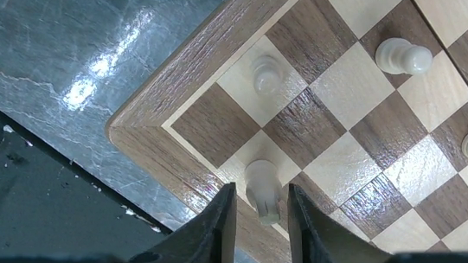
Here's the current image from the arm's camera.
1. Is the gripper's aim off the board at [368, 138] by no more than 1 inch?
No
